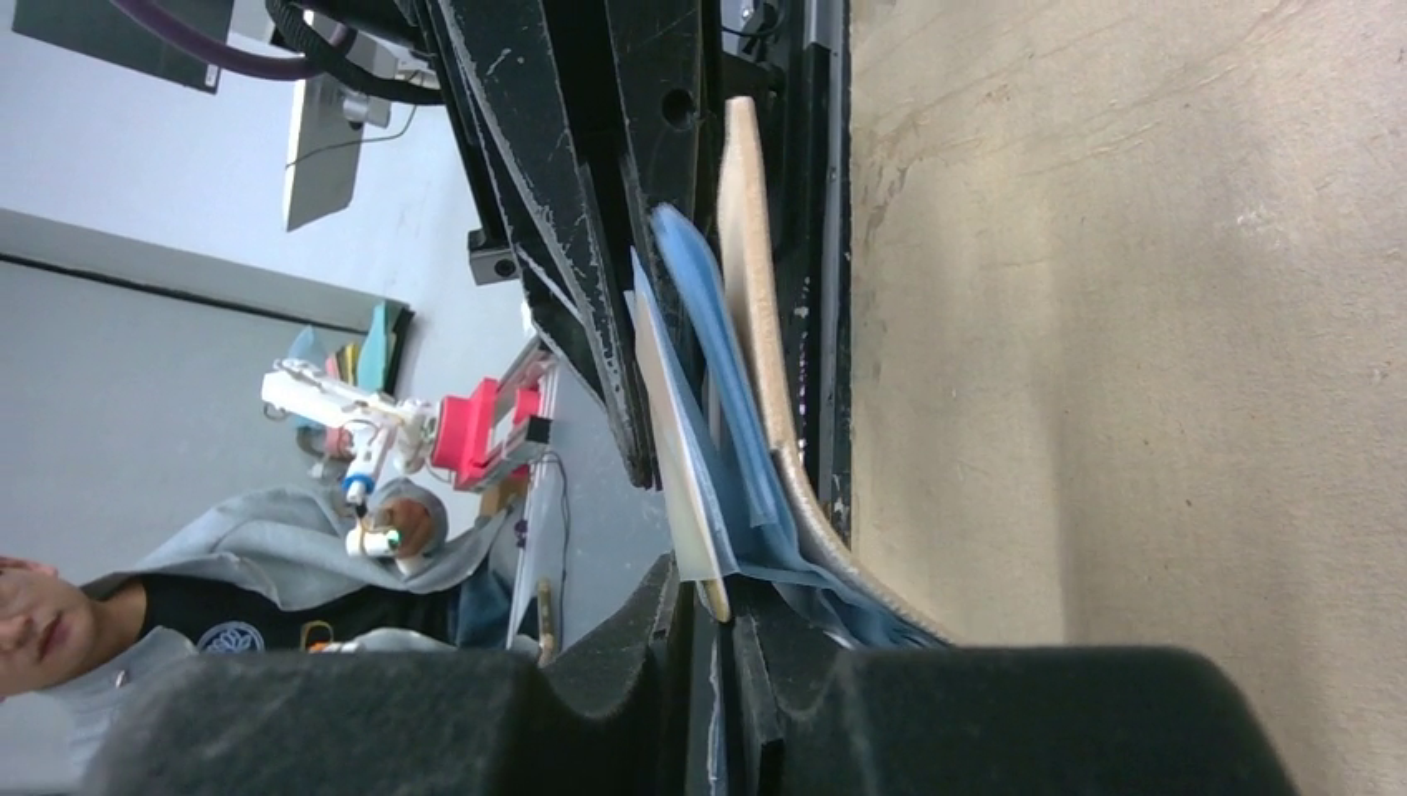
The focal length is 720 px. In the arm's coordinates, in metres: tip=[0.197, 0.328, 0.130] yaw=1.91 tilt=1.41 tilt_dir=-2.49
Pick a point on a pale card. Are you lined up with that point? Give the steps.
Pale card: pixel (677, 448)
Where the gripper would land if lowered straight down: (1093, 581)
Gap right in the image ≈ 0.028 m (measured parallel to the ground, though from here the point appears left of the landing spot)
Gap up in the image ≈ 0.006 m
Image right, in the arm's axes = (cos(yaw), sin(yaw)) = (cos(1.91), sin(1.91)) = (-0.333, 0.943)
Image up, in the arm's axes = (-sin(yaw), cos(yaw)) = (-0.943, -0.333)
Move = gap right × image right + gap up × image up = 0.028 × (-0.333, 0.943) + 0.006 × (-0.943, -0.333) = (-0.015, 0.024) m
New position = tip + move = (0.197, 0.328) + (-0.015, 0.024) = (0.182, 0.352) m
Length of the move = √((-0.015)² + 0.024²) = 0.028 m
Lined up (within 0.02 m)? 0.028 ≥ 0.02, so no
